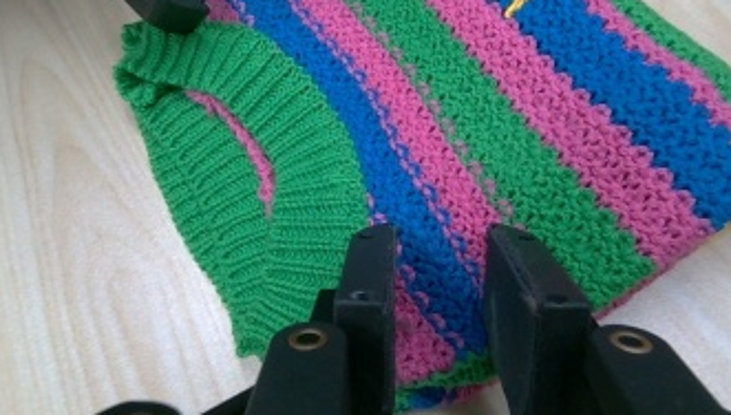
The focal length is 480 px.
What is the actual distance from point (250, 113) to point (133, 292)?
59mm

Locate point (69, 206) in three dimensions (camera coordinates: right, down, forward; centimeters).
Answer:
(-9.0, 0.0, 15.1)

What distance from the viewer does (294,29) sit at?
142 millimetres

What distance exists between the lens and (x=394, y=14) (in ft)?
0.434

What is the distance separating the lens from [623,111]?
0.095m

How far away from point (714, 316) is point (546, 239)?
5.0cm

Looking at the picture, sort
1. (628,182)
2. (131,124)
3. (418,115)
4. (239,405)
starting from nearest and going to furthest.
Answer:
(239,405), (628,182), (418,115), (131,124)

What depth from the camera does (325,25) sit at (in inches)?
5.45

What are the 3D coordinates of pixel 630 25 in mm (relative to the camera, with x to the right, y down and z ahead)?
(57, -39, 102)

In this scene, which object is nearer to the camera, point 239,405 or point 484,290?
point 239,405

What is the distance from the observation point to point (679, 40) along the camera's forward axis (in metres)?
0.096

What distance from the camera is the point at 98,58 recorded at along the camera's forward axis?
17.4 cm

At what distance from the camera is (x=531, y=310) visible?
68 mm

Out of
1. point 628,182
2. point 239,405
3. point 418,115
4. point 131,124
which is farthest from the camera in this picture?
point 131,124

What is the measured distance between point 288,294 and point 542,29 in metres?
0.083

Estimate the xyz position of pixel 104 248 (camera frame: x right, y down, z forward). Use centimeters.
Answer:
(-7.5, 1.2, 14.3)

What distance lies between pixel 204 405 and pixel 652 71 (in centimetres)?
12.7

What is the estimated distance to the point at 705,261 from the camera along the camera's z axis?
11.0 cm

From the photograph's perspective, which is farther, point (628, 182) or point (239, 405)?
point (628, 182)

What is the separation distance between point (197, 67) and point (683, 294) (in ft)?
0.465

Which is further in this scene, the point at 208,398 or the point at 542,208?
the point at 208,398

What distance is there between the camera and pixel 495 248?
86 mm
